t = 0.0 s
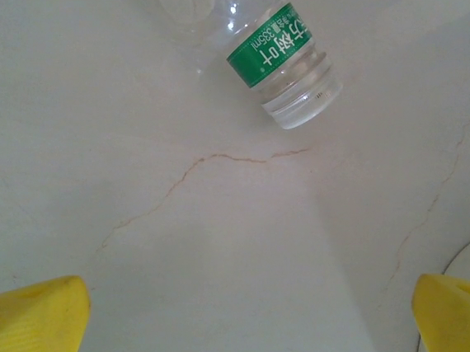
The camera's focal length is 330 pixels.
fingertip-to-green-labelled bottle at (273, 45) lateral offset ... right: 1.1 cm
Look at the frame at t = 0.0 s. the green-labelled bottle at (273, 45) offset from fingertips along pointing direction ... 8.5 cm
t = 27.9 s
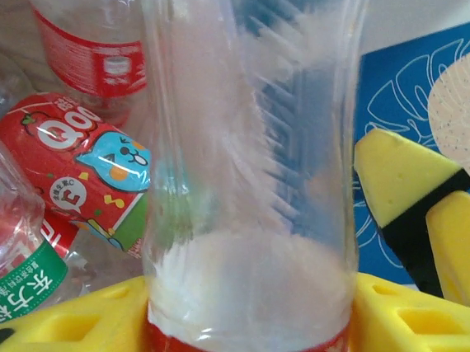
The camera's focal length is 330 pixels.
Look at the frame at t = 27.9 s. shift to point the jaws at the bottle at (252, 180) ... right: 0.0 cm and up: 3.9 cm
